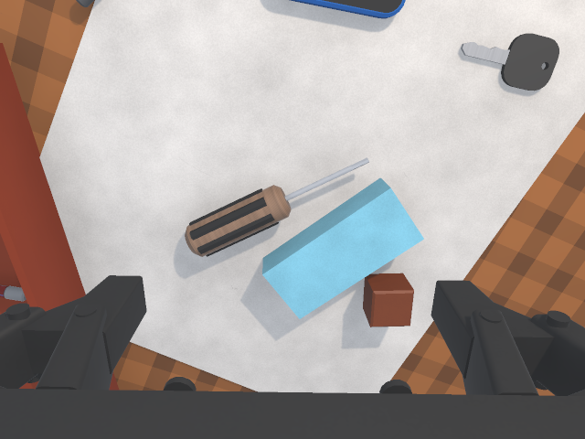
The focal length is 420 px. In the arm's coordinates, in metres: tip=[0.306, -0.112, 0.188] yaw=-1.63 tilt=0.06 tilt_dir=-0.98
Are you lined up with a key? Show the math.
Key: pixel (521, 59)
Spot straight below the gripper: (279, 177)
Offset right in the image ≈ 0.130 m
Offset up in the image ≈ 0.066 m
Image right, in the arm's axes = (cos(yaw), sin(yaw)) = (cos(-1.63), sin(-1.63)) = (-0.059, -0.998)
Image up, in the arm's axes = (-sin(yaw), cos(yaw)) = (0.998, -0.059)
Move = offset right · image right + offset up · image up = 0.130 · (-0.059, -0.998) + 0.066 · (0.998, -0.059) = (0.058, -0.134) m
Goal = tip + move = (0.306, -0.112) + (0.058, -0.134) = (0.364, -0.246) m
Length of the move = √(0.058² + (-0.134)²) = 0.146 m
Lined up (within 0.02 m)? 0.146 ≥ 0.02, so no
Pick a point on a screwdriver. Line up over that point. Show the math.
Screwdriver: pixel (247, 217)
Spot straight below the gripper: (279, 177)
Offset right in the image ≈ -0.018 m
Offset up in the image ≈ -0.018 m
Image right, in the arm's axes = (cos(yaw), sin(yaw)) = (cos(-1.63), sin(-1.63)) = (-0.059, -0.998)
Image up, in the arm's axes = (-sin(yaw), cos(yaw)) = (0.998, -0.059)
Move = offset right · image right + offset up · image up = -0.018 · (-0.059, -0.998) + (-0.018) · (0.998, -0.059) = (-0.017, 0.019) m
Goal = tip + move = (0.306, -0.112) + (-0.017, 0.019) = (0.289, -0.093) m
Length of the move = √((-0.017)² + 0.019²) = 0.025 m
Already lined up (within 0.02 m)? 0.025 ≥ 0.02, so no
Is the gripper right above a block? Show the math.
Block: pixel (341, 249)
Spot straight below the gripper: (279, 177)
Offset right in the image ≈ 0.035 m
Offset up in the image ≈ -0.036 m
Image right, in the arm's axes = (cos(yaw), sin(yaw)) = (cos(-1.63), sin(-1.63)) = (-0.059, -0.998)
Image up, in the arm's axes = (-sin(yaw), cos(yaw)) = (0.998, -0.059)
Move = offset right · image right + offset up · image up = 0.035 · (-0.059, -0.998) + (-0.036) · (0.998, -0.059) = (-0.038, -0.033) m
Goal = tip + move = (0.306, -0.112) + (-0.038, -0.033) = (0.268, -0.145) m
Length of the move = √((-0.038)² + (-0.033)²) = 0.050 m
Lined up (within 0.02 m)? 0.050 ≥ 0.02, so no
